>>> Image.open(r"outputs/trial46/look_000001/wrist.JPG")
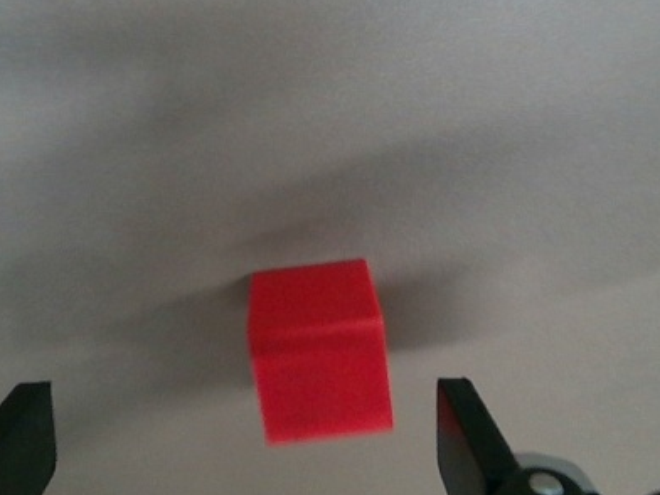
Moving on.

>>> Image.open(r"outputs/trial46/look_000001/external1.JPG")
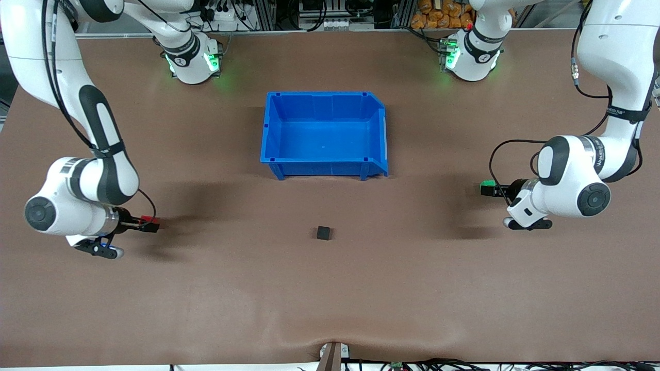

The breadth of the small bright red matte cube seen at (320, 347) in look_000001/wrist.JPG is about 35 millimeters.
